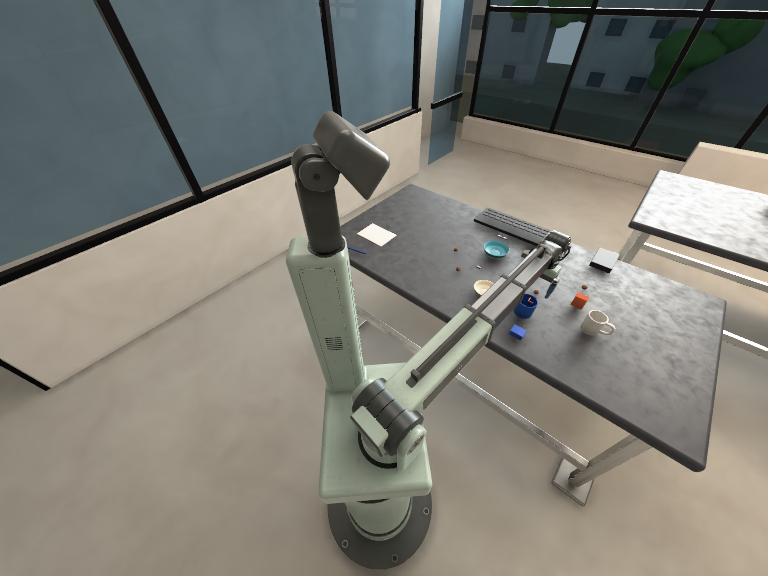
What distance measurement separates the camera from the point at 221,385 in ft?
6.118

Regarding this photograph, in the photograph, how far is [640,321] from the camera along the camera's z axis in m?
1.219

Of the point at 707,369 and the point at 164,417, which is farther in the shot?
the point at 164,417

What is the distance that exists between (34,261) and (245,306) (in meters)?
1.095

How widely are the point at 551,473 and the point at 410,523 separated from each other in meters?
0.737

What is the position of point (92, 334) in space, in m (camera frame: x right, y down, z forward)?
(-1.831, 0.292, 1.906)

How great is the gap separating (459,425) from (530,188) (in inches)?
115.09

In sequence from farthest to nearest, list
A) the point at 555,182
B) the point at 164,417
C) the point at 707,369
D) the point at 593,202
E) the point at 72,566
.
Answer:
the point at 555,182 > the point at 593,202 > the point at 164,417 > the point at 72,566 > the point at 707,369

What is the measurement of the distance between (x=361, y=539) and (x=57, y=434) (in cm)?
177.4

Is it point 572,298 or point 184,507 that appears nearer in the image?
point 572,298

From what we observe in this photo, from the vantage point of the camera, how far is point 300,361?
1.970 metres

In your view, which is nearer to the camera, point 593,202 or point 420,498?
point 420,498

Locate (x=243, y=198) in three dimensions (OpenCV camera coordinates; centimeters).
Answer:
(-104.0, -66.2, 224.6)

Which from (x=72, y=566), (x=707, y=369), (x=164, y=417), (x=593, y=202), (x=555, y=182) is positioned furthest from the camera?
(x=555, y=182)

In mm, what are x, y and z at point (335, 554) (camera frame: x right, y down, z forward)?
(-208, 1145, 1304)

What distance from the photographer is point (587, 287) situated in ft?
4.394

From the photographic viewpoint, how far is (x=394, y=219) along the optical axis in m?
1.775

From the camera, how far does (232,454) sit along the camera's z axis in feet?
5.217

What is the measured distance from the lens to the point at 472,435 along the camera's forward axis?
1.629 metres

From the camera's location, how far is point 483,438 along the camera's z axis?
1617 millimetres

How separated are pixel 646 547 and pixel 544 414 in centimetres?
61.0

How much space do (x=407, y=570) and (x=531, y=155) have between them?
448.4cm

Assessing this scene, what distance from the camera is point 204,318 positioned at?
2.242 metres
